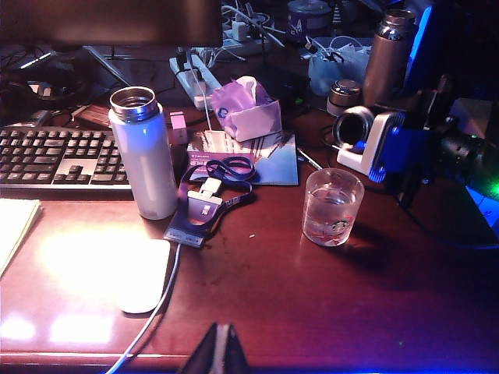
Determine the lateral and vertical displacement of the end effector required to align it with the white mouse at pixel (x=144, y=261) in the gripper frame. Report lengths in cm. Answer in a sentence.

Aligning the claw with the white mouse at pixel (x=144, y=261) in gripper coordinates takes 15.0 cm left and 25.1 cm down.

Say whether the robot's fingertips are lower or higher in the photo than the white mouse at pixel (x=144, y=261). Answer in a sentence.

In the photo, the robot's fingertips appear lower than the white mouse at pixel (x=144, y=261).

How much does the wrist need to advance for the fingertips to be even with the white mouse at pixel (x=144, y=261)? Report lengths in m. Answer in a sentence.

Along where the gripper points, the separation between its tips and the white mouse at pixel (x=144, y=261) is 0.318 m.

